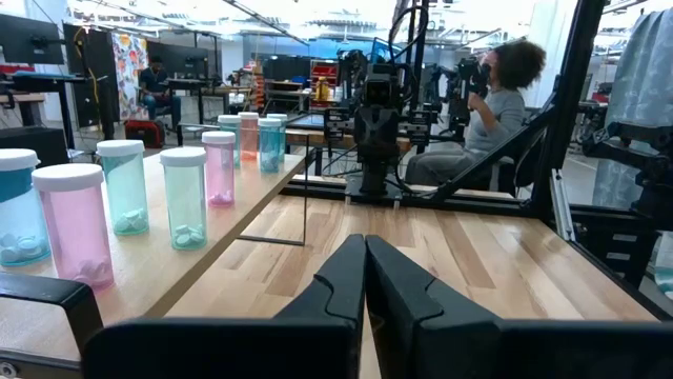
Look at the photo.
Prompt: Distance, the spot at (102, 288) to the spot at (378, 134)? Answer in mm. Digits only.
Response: 507

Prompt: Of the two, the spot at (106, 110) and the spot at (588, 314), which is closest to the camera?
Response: spot at (588, 314)

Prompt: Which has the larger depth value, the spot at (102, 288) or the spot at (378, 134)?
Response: spot at (378, 134)

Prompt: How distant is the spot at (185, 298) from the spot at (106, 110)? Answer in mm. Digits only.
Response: 4139

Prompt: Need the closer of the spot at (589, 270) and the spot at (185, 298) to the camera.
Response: spot at (185, 298)

